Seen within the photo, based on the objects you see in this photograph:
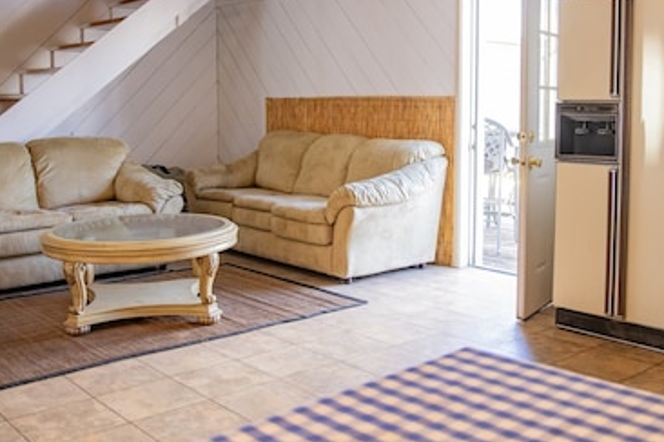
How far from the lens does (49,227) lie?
509 centimetres

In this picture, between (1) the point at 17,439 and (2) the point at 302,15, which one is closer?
(1) the point at 17,439

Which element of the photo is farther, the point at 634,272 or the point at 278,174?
the point at 278,174

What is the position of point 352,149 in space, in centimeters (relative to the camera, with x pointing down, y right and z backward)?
(-55, 16, -596)

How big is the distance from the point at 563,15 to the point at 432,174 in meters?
1.75

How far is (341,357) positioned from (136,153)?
451cm

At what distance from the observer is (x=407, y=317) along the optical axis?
171 inches

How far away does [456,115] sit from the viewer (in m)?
5.42

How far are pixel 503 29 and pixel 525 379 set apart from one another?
6.85 meters

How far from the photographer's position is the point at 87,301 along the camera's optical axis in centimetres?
443

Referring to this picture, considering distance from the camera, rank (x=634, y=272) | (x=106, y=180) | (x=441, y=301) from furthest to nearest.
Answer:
(x=106, y=180), (x=441, y=301), (x=634, y=272)

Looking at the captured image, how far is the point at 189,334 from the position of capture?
417 cm

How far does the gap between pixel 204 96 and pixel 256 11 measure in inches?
43.4

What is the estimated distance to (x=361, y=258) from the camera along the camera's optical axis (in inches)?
203

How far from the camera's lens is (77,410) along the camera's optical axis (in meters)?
3.22

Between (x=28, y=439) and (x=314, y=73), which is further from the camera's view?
(x=314, y=73)

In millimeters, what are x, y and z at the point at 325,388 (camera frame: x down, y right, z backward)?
(697, -20, -3326)

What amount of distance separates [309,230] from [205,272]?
43.8 inches

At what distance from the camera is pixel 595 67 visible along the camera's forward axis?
375cm

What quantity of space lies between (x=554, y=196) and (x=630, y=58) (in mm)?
1004

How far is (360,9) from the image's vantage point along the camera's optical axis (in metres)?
6.19

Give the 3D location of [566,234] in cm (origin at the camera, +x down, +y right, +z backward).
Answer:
(7, 123, -398)

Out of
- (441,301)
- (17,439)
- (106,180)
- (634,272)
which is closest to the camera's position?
(17,439)
